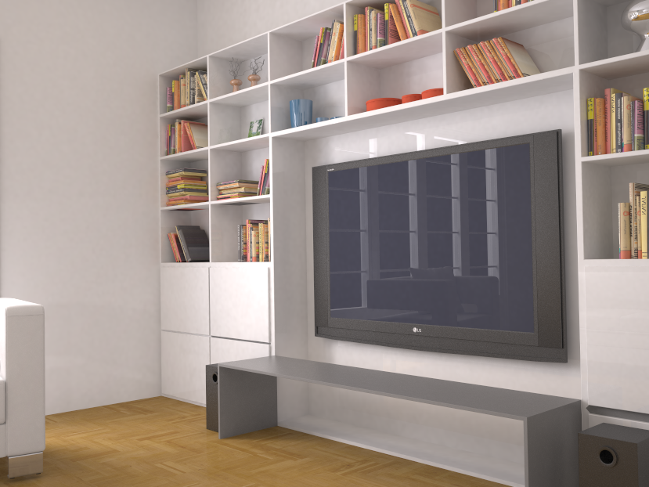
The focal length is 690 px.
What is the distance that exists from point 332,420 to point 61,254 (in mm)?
2177

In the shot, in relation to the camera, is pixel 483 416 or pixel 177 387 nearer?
pixel 483 416

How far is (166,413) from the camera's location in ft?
15.4

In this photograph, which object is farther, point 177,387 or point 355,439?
point 177,387

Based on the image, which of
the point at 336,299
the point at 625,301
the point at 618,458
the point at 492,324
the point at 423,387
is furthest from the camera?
the point at 336,299

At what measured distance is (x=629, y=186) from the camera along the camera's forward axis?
10.1ft

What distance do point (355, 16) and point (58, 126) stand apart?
2.25 metres

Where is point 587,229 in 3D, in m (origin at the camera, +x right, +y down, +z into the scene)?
(1.10, -0.06, 2.94)

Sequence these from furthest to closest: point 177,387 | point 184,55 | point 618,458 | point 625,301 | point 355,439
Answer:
point 184,55 > point 177,387 > point 355,439 > point 625,301 > point 618,458

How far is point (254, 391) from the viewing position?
13.7 feet

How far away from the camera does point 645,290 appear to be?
272cm

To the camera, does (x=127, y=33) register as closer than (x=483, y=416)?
No

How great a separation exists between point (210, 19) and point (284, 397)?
9.93ft

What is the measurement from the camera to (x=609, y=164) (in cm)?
302

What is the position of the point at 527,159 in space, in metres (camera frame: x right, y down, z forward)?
(0.96, -0.40, 3.32)

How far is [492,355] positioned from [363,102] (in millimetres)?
1580

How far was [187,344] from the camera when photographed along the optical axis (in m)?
5.01

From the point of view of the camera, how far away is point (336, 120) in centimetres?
395

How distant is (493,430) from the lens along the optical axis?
3.55m

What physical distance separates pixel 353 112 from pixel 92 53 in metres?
2.20

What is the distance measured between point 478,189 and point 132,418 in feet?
8.84

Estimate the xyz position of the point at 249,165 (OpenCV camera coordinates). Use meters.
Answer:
(-0.54, -0.56, 4.97)

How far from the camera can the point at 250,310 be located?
177 inches
